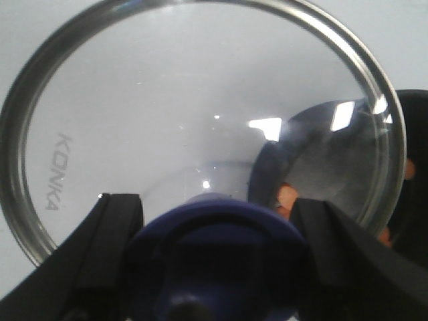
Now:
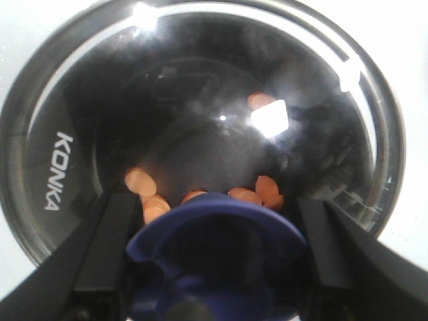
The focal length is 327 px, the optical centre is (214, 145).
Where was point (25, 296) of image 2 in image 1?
on the gripper
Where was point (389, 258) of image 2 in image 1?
on the gripper
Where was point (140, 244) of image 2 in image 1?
on the gripper
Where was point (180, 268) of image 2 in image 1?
moved
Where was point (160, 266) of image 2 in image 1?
moved
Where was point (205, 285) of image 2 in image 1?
moved
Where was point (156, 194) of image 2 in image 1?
hidden
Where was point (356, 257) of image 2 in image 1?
on the gripper
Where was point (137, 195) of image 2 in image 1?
on the gripper
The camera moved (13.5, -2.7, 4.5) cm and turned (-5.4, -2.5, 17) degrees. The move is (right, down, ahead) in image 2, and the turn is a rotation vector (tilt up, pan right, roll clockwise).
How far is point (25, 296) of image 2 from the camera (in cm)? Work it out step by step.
Match in image 1: it moves with the camera, so can't triangulate
Depth: about 6.6 cm
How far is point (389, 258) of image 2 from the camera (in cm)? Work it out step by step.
Match in image 1: it moves with the camera, so can't triangulate
Depth: about 7.7 cm
